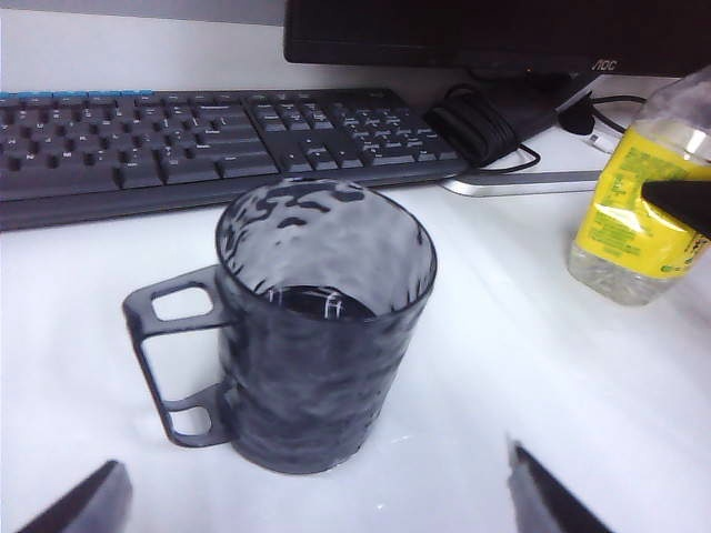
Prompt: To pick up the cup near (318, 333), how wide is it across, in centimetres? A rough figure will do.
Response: 8 cm

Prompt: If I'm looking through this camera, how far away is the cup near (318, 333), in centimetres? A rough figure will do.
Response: 15 cm

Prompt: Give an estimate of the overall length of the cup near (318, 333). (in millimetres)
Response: 118 mm

